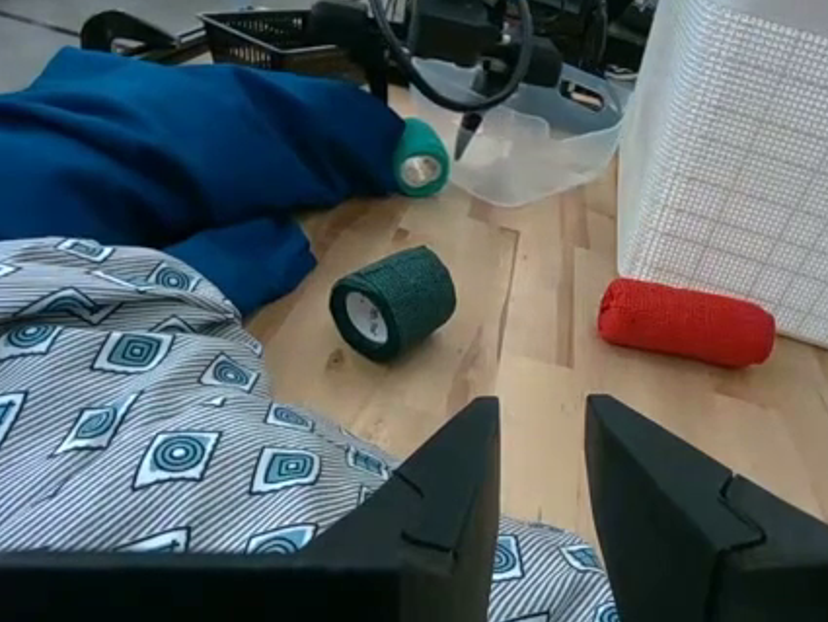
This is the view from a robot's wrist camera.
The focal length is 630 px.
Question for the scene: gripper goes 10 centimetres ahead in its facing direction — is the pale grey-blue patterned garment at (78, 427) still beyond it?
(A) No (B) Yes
A
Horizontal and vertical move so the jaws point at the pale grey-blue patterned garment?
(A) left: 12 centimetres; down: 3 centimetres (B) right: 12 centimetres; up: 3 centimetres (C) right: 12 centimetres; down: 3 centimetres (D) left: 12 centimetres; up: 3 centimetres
A
